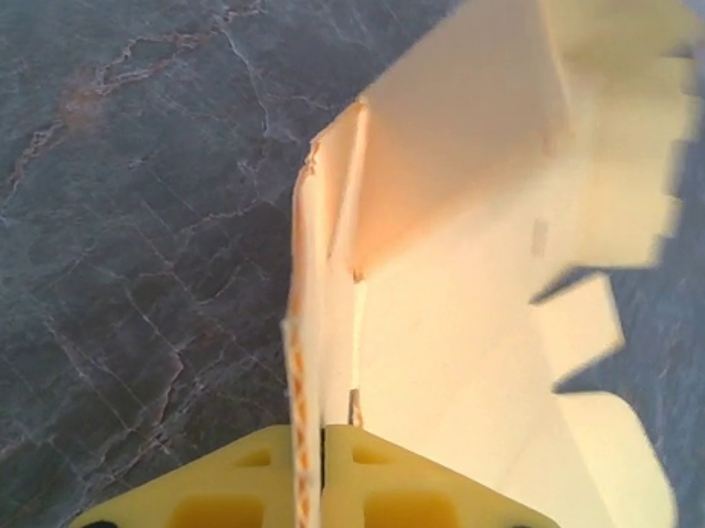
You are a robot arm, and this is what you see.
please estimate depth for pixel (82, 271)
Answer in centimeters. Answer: 14.7
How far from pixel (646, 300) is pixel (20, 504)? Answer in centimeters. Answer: 33.0
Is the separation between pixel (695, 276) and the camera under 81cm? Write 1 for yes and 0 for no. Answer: 1
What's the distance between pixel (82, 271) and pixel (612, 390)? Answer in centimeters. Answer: 25.6
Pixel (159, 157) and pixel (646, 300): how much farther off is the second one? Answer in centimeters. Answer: 18.4
